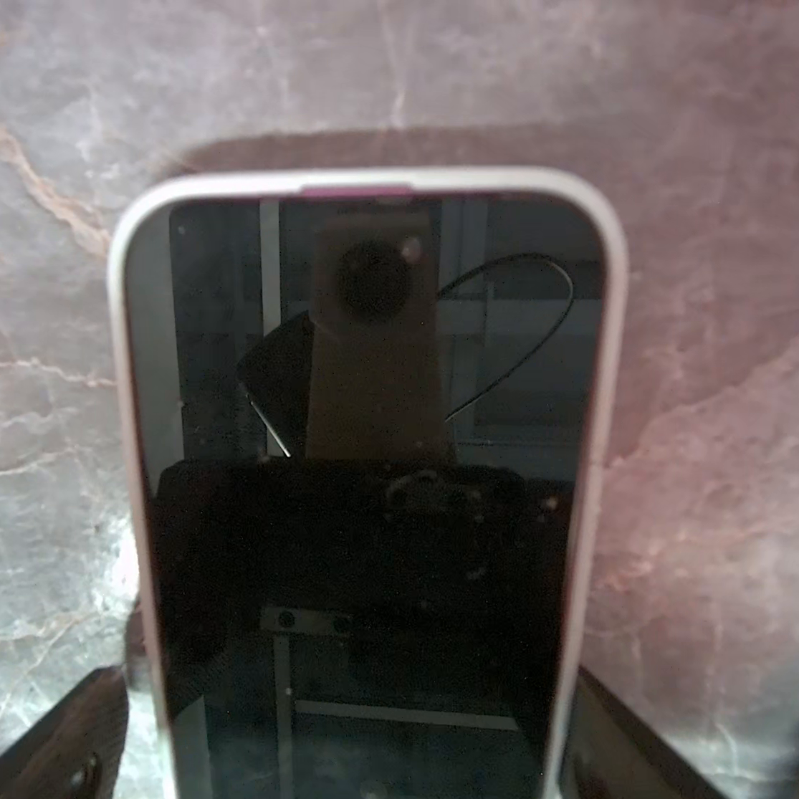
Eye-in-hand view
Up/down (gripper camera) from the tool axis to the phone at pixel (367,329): up
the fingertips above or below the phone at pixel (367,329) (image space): below
